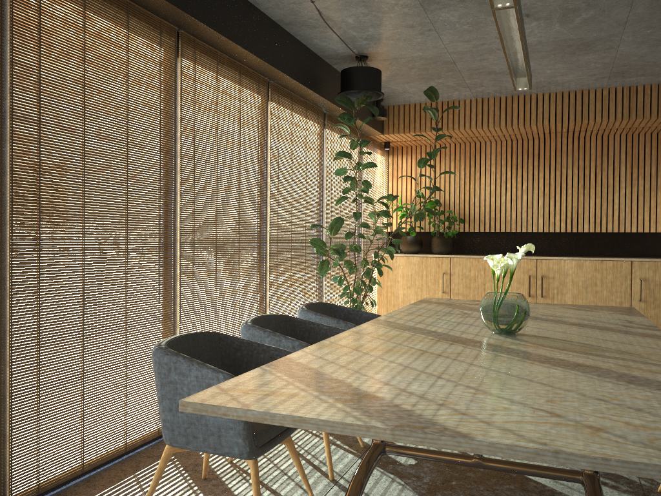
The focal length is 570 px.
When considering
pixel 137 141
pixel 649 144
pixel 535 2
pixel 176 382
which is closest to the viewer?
pixel 176 382

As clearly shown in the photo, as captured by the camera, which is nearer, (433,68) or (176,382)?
(176,382)

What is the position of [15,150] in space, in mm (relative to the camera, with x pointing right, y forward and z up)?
(-1677, 3052, 521)

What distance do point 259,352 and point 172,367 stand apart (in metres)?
0.61

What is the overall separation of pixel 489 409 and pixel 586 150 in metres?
7.72

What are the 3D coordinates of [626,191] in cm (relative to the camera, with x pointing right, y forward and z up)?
(433, 837, 83)

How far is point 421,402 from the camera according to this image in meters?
1.96

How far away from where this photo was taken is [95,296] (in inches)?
142

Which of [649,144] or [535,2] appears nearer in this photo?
[535,2]

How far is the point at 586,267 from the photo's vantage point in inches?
316

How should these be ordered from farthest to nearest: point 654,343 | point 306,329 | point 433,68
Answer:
point 433,68 > point 306,329 > point 654,343

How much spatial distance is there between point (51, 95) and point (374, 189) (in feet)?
20.3

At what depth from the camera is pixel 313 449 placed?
4.06 meters

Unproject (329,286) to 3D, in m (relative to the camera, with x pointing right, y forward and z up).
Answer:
(-0.01, 7.28, -0.49)

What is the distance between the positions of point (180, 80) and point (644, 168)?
23.3ft

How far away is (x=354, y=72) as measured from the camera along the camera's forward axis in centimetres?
608

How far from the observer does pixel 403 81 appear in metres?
7.21

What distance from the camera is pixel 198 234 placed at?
4616 millimetres

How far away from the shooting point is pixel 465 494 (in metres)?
3.35

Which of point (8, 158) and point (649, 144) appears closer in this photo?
point (8, 158)

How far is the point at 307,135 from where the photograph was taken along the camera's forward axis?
660cm

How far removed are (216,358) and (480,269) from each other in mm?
5948

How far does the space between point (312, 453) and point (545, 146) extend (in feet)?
22.3
